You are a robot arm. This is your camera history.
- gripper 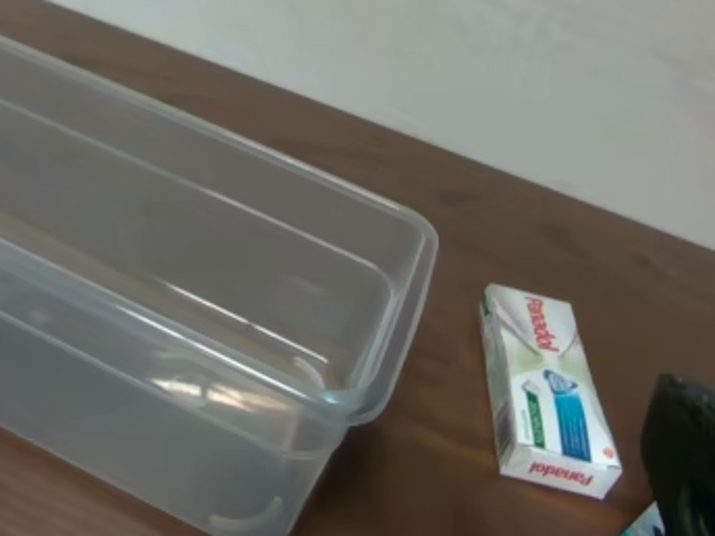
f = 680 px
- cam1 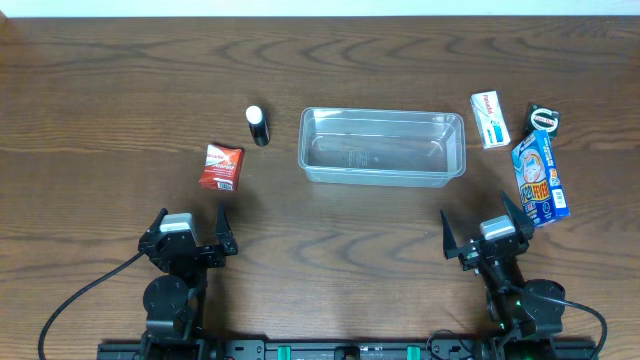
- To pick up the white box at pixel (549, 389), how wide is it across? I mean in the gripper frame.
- ~5.2cm
